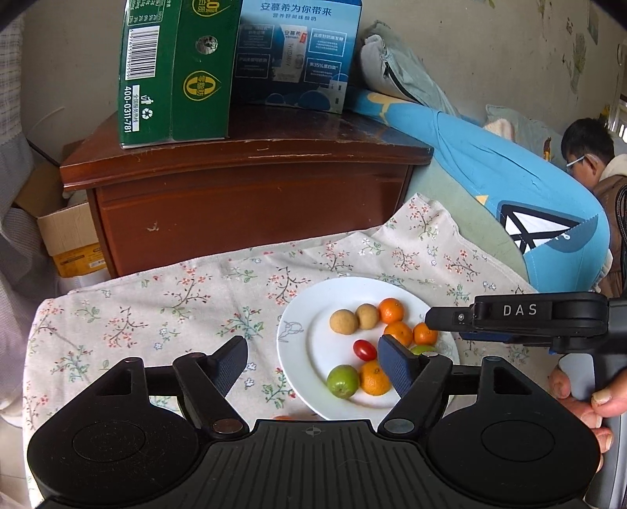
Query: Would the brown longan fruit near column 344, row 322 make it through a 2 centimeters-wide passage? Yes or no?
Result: No
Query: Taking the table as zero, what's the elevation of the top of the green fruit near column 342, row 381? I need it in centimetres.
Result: Approximately 3.4 centimeters
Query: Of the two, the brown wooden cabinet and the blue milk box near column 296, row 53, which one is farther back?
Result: The blue milk box
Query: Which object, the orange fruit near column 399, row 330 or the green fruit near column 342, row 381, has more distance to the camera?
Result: The orange fruit
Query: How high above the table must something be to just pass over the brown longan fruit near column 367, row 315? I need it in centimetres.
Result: Approximately 2.5 centimeters
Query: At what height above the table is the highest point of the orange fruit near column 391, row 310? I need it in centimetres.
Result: Approximately 2.6 centimeters
